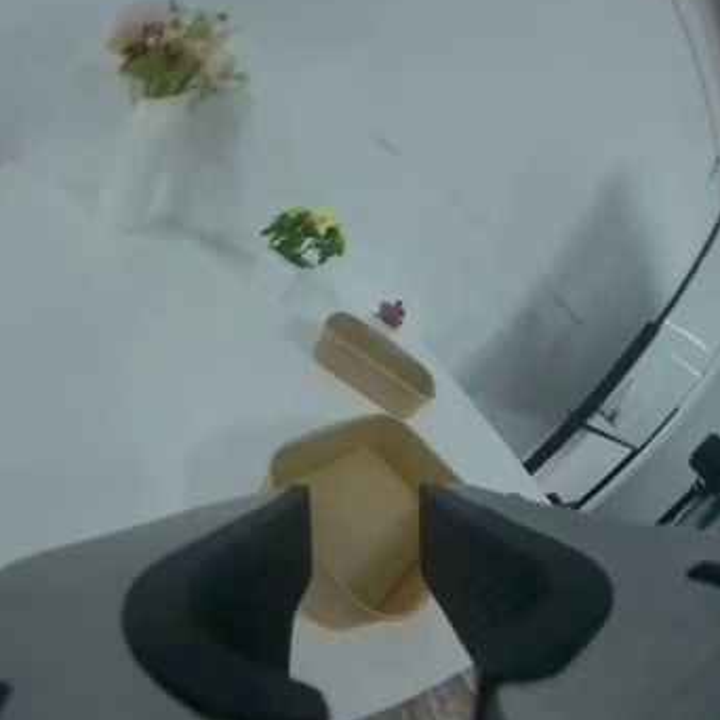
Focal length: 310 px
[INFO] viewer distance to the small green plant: 42.8 cm.
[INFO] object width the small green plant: 10.3 cm.
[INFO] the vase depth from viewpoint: 33.3 cm.
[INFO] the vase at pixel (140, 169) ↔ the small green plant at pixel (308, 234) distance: 24.7 cm.
